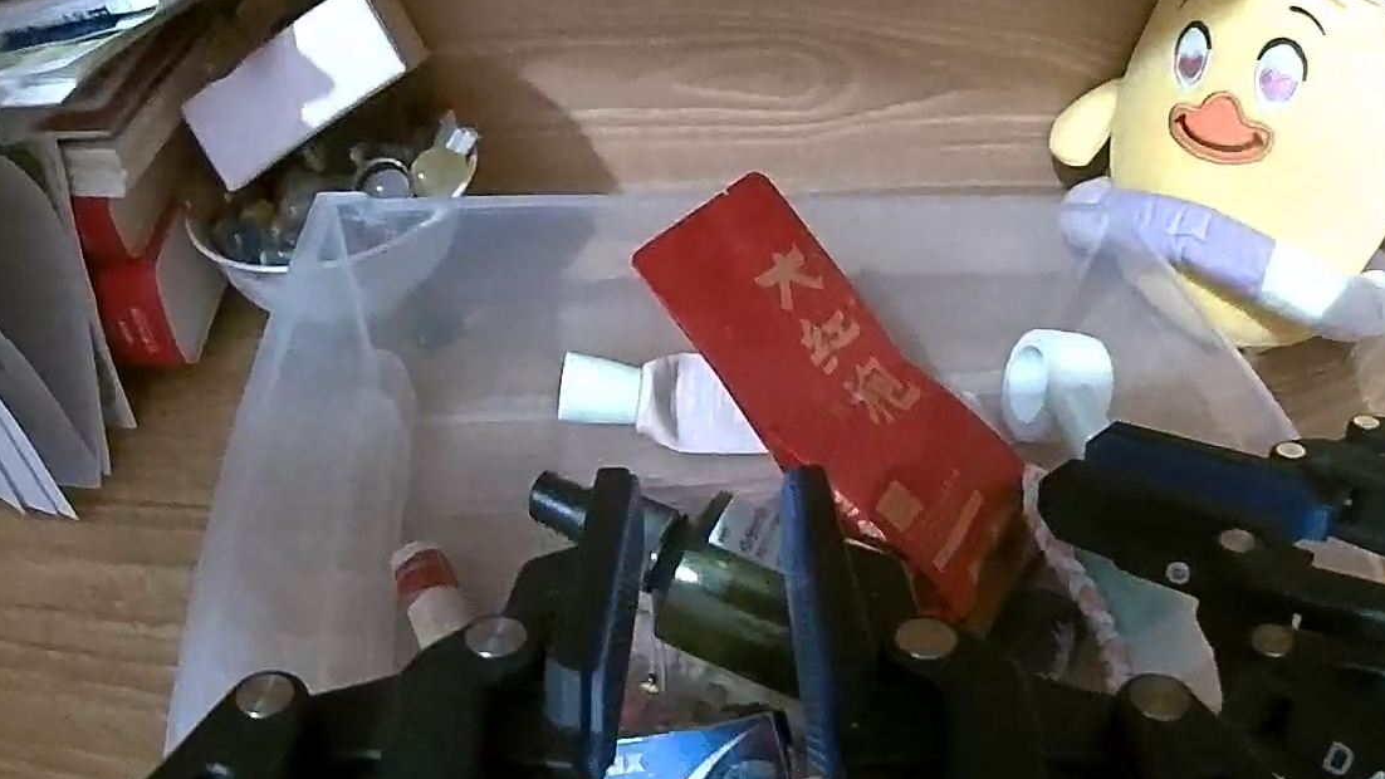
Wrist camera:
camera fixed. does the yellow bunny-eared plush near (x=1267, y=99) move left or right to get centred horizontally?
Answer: left
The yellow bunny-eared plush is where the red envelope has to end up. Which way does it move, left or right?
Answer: right
